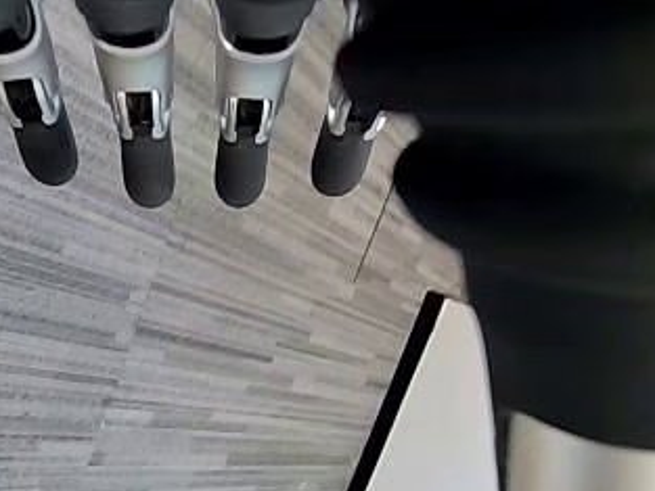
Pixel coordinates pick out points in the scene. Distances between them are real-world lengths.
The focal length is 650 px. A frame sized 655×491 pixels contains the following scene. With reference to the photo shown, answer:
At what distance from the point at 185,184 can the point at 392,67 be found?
86.6 centimetres

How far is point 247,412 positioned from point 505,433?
1069 millimetres

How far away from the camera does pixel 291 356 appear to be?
1173 mm

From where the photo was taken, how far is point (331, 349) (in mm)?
1273

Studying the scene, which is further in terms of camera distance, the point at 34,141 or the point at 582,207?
the point at 34,141

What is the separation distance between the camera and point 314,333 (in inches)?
47.99

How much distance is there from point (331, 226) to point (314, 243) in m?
0.047

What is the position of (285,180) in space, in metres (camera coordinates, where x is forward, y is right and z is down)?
(1.070, -0.069, -0.103)

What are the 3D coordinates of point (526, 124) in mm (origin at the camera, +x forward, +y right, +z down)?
(61, 17, -10)

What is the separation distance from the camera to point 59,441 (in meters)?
0.803

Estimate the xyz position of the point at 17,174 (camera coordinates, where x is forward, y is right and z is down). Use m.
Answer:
(0.704, -0.343, -0.080)

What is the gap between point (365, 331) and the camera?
53.24 inches

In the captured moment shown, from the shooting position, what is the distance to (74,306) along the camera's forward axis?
79.0 cm

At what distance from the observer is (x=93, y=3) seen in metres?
0.118

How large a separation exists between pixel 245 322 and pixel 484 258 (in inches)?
39.51

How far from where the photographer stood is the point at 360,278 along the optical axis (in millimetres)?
1295

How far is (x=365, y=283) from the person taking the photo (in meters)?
1.313

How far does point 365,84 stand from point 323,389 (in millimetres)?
1244

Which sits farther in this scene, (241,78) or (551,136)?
(241,78)

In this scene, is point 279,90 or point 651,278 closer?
point 651,278

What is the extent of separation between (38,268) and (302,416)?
65.7cm
